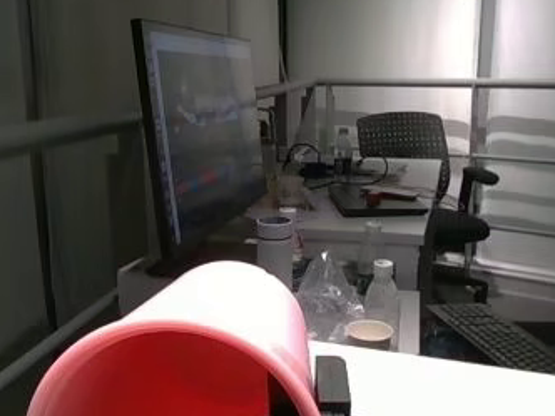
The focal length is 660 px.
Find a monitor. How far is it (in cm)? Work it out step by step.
Pixel: (198, 79)
Opposite edges: (190, 29), (214, 230)
Span in the image = √((214 - 190)² + (230 - 29)²) = 202 px
Physical span ≈ 37.1 cm
Depth = focal length · physical span / span in the image = 660 · 37.1 / 202 = 121.2 cm
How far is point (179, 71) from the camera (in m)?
1.103
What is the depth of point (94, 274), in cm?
151.6
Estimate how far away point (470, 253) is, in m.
3.194
